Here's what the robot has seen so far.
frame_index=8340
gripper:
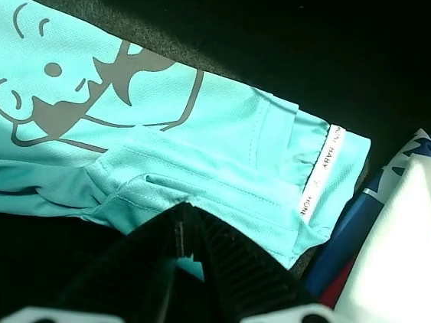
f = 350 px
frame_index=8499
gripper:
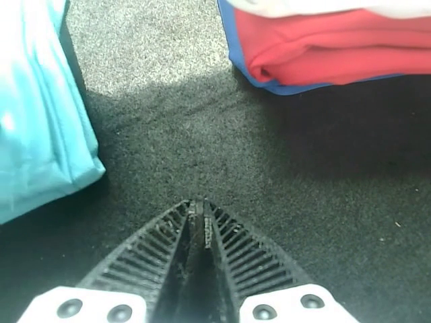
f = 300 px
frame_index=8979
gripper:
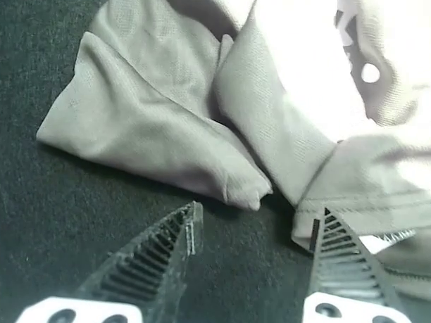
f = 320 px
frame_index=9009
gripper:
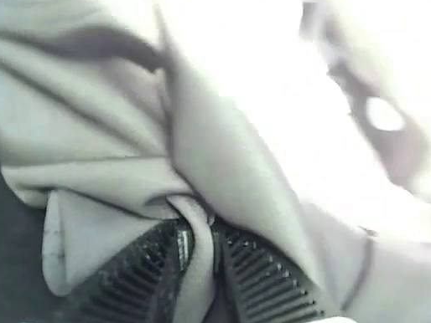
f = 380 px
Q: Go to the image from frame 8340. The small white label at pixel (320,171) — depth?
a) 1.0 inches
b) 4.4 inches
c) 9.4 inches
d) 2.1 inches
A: c) 9.4 inches
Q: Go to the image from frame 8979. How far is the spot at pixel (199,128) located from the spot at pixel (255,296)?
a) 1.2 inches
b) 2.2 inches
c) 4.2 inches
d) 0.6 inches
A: c) 4.2 inches
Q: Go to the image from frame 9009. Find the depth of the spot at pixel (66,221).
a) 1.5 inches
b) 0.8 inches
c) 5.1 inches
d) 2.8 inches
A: c) 5.1 inches
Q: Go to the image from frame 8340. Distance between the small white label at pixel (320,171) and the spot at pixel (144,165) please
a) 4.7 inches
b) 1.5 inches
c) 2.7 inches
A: a) 4.7 inches
